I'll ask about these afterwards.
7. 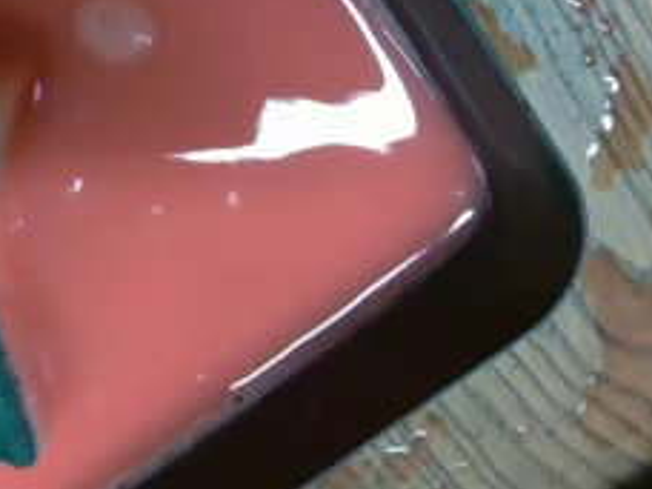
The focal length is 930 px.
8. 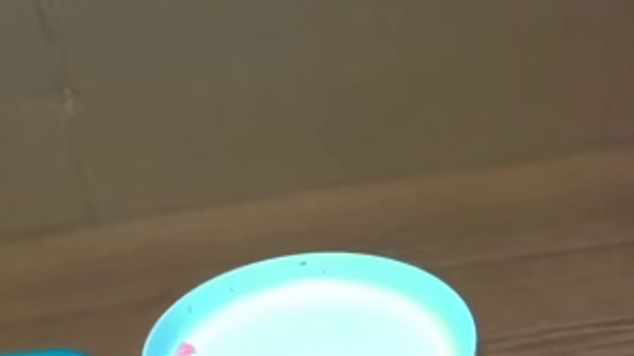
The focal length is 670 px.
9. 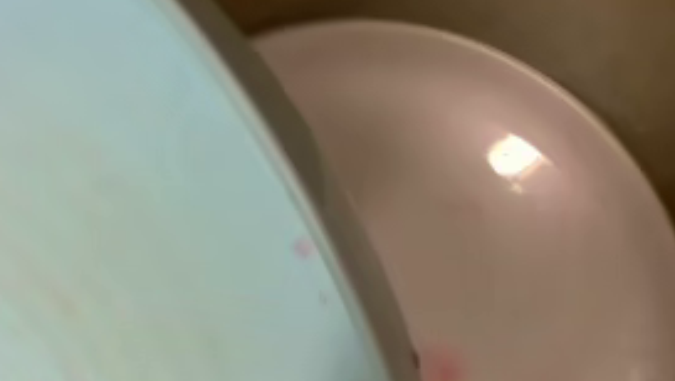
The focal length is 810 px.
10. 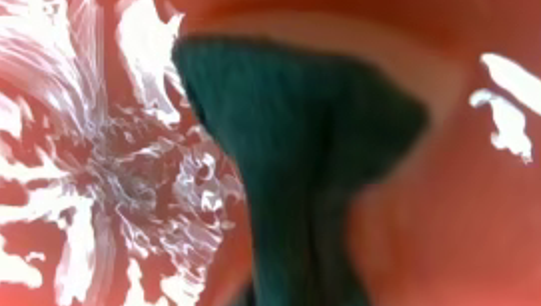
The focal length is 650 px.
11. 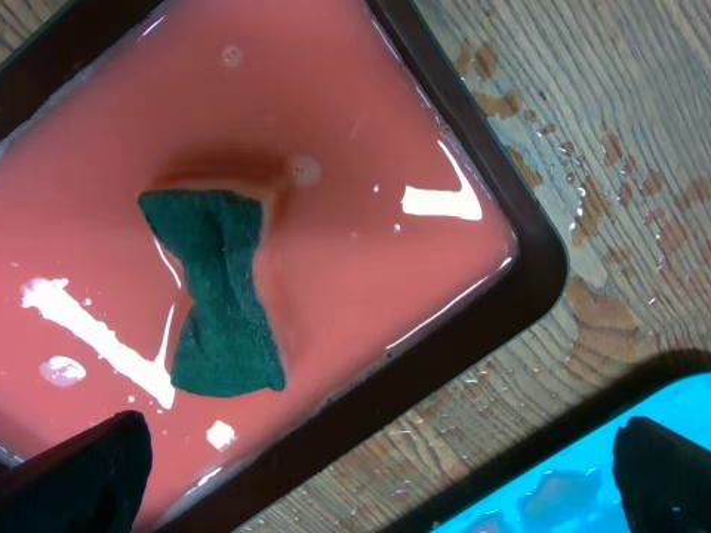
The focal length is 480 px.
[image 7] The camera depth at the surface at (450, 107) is 21.7 centimetres.
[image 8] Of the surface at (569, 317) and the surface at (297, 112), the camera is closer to the surface at (569, 317).
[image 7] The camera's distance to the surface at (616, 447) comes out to 27.5 centimetres.
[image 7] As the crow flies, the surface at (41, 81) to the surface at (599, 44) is 13.2 centimetres.
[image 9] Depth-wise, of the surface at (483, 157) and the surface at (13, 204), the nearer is the surface at (13, 204).
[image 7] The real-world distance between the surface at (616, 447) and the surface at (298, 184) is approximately 12.7 centimetres.
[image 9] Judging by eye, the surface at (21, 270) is 13.4 centimetres from the camera.
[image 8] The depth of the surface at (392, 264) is 43.5 centimetres.
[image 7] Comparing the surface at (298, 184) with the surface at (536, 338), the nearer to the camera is the surface at (298, 184).
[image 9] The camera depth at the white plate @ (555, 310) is 22.5 centimetres.
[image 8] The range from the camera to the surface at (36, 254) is 57.9 centimetres.
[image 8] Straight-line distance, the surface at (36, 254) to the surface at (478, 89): 42.2 centimetres.
